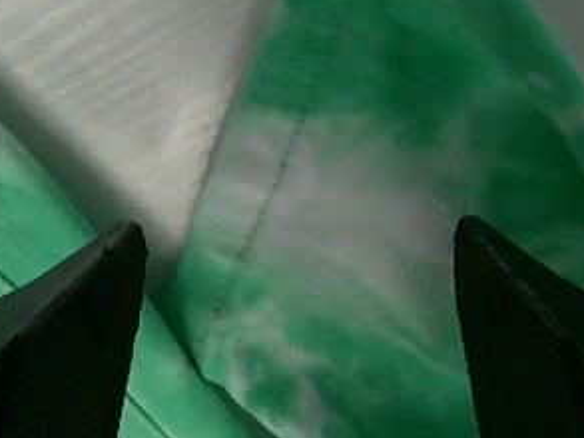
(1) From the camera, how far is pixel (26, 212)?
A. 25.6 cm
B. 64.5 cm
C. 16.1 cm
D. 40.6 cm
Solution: C
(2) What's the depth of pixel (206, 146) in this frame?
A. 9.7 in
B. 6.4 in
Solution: B
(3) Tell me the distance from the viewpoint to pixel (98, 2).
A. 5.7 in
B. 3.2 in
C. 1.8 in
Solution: A
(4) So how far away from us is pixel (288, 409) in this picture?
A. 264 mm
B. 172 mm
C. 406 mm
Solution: B
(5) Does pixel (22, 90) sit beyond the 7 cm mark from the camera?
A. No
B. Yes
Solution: B
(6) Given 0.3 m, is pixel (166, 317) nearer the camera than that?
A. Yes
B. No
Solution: A
